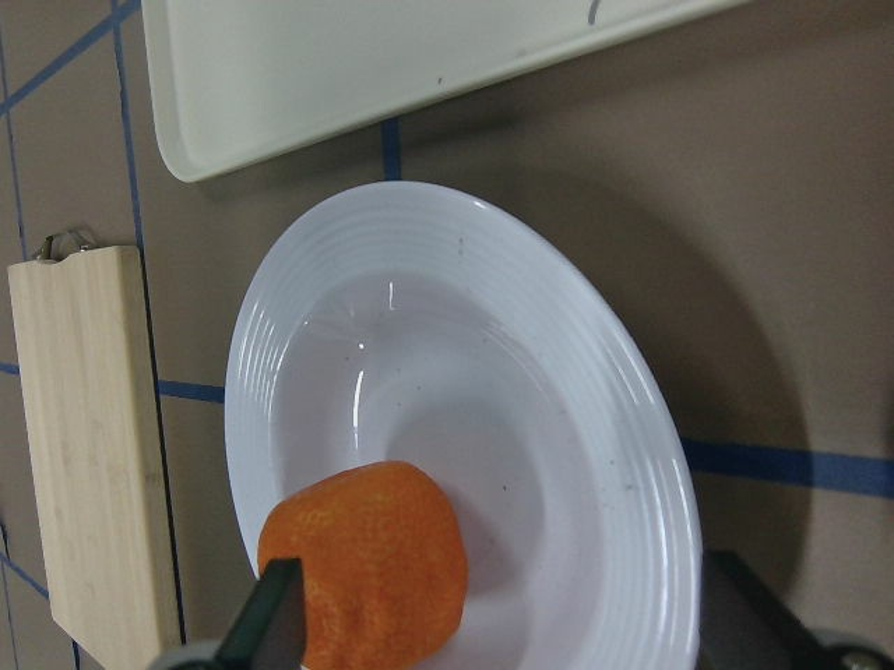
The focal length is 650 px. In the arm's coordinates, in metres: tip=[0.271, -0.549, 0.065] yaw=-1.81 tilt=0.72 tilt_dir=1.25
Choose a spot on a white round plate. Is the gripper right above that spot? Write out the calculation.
White round plate: pixel (414, 328)
Spot straight below the gripper: (589, 519)
Offset right in the picture ~ -0.076 m
Offset up in the picture ~ 0.055 m
Picture right, in the arm's axes = (cos(yaw), sin(yaw)) = (cos(-1.81), sin(-1.81)) = (-0.237, -0.972)
Picture up, in the arm's axes = (-sin(yaw), cos(yaw)) = (0.972, -0.237)
Move = offset right * picture right + offset up * picture up = -0.076 * (-0.237, -0.972) + 0.055 * (0.972, -0.237) = (0.071, 0.061) m
New position = tip + move = (0.271, -0.549) + (0.071, 0.061) = (0.342, -0.488) m
Distance to move = sqrt(0.071**2 + 0.061**2) = 0.094 m
Lined up (within 0.02 m)? 0.094 >= 0.02, so no
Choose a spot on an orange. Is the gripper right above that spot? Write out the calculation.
Orange: pixel (373, 536)
Spot straight below the gripper: (589, 519)
Offset right in the picture ~ -0.062 m
Offset up in the picture ~ -0.010 m
Picture right, in the arm's axes = (cos(yaw), sin(yaw)) = (cos(-1.81), sin(-1.81)) = (-0.237, -0.972)
Picture up, in the arm's axes = (-sin(yaw), cos(yaw)) = (0.972, -0.237)
Move = offset right * picture right + offset up * picture up = -0.062 * (-0.237, -0.972) + (-0.010) * (0.972, -0.237) = (0.005, 0.063) m
New position = tip + move = (0.271, -0.549) + (0.005, 0.063) = (0.276, -0.486) m
Distance to move = sqrt(0.005**2 + 0.063**2) = 0.063 m
Lined up (within 0.02 m)? 0.063 >= 0.02, so no
